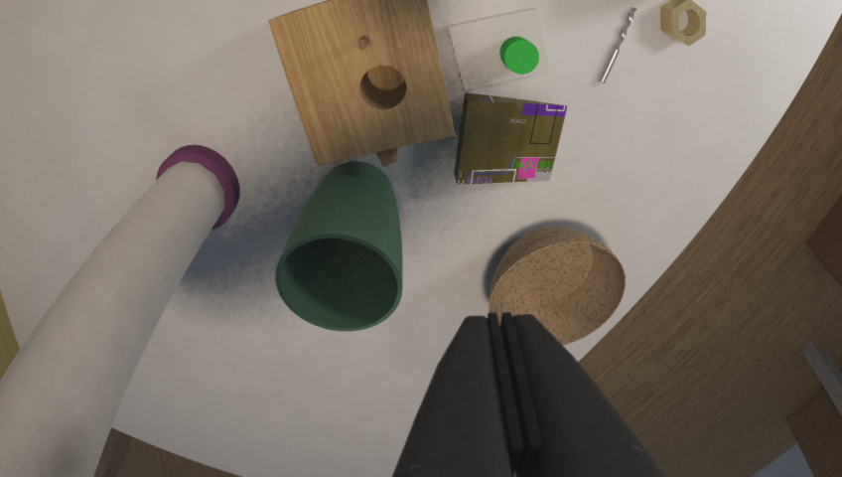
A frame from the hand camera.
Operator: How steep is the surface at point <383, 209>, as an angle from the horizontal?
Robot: 87 degrees
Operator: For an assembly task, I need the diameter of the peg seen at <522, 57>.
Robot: 28 mm
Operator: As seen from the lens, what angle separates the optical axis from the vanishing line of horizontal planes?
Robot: 55 degrees
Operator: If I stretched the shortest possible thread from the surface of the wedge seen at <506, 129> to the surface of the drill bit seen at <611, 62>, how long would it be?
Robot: 37 mm
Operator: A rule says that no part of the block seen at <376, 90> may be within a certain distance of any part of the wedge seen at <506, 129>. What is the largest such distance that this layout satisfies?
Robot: 13 mm
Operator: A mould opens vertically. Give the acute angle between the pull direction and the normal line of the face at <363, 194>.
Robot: 86 degrees
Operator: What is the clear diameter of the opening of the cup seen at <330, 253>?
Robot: 85 mm
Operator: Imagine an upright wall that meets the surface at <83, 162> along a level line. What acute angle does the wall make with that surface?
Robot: 90 degrees
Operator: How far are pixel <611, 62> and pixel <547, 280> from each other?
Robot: 248 mm
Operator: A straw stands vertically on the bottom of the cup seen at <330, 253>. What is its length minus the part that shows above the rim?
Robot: 132 mm
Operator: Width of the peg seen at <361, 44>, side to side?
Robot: 7 mm
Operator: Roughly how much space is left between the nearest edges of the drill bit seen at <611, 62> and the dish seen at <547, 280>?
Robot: 143 mm
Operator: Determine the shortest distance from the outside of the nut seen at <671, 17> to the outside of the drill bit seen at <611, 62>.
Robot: 27 mm
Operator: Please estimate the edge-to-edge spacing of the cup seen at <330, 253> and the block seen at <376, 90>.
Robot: 23 mm
